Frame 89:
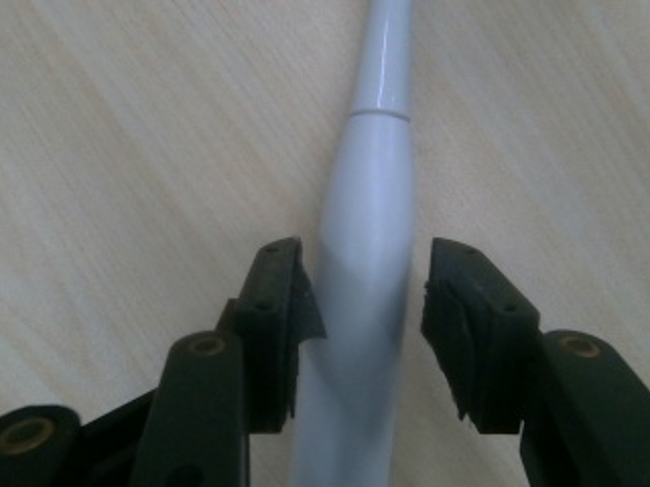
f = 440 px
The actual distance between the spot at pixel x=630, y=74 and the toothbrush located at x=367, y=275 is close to 11.2 cm.
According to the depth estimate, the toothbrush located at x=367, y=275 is 8.6 cm from the camera.
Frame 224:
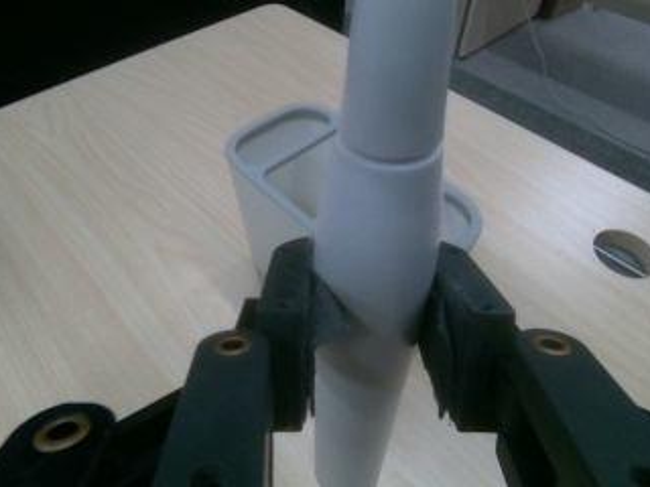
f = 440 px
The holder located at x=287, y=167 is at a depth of 26.8 cm.
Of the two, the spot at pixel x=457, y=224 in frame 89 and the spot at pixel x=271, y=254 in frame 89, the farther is the spot at pixel x=457, y=224 in frame 89.
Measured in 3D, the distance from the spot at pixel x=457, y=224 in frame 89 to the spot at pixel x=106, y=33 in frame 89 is 11.7 cm.
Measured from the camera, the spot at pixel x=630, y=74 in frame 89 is 13.2 cm away.
